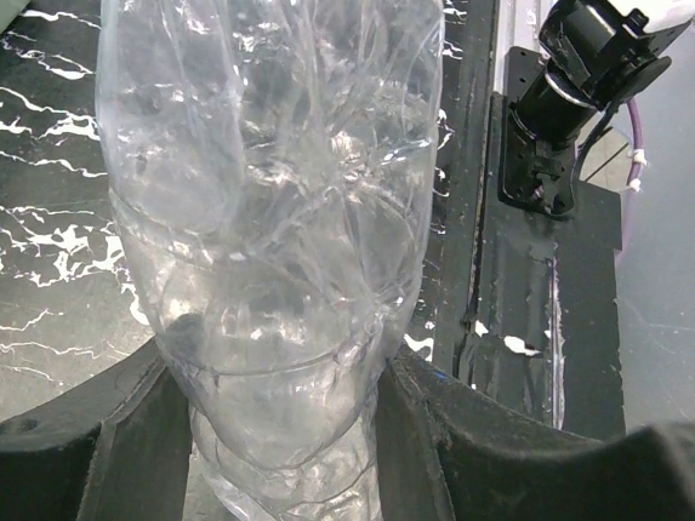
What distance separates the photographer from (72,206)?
0.367 metres

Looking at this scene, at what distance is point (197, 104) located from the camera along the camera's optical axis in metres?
0.075

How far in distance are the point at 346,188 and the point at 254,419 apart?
0.145 ft

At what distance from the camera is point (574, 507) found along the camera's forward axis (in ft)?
0.151

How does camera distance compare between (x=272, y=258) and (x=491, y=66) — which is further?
(x=491, y=66)

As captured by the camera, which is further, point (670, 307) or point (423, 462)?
point (670, 307)

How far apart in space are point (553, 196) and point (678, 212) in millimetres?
136

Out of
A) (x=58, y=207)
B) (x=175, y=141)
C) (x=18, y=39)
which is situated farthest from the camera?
(x=18, y=39)

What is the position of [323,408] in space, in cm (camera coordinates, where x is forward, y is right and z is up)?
(9.6, -0.5, -2.7)

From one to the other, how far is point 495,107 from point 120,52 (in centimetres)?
50.4

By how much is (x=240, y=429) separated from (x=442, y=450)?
0.040 meters

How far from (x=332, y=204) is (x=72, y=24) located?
479 millimetres

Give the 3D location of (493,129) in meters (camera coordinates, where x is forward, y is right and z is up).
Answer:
(0.517, 0.137, 0.125)

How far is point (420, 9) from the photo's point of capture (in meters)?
0.082

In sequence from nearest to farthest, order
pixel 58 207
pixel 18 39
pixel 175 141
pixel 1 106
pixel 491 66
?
pixel 175 141 < pixel 58 207 < pixel 1 106 < pixel 18 39 < pixel 491 66

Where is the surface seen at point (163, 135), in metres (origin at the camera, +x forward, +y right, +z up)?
(0.076, -0.028, 0.019)

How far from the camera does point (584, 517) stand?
1.76 inches

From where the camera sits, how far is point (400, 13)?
0.267 feet

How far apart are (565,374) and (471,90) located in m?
0.285

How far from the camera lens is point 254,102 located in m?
0.076

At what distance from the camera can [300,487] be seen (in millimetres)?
109

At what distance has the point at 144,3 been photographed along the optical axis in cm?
7.3

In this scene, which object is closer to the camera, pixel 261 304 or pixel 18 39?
pixel 261 304
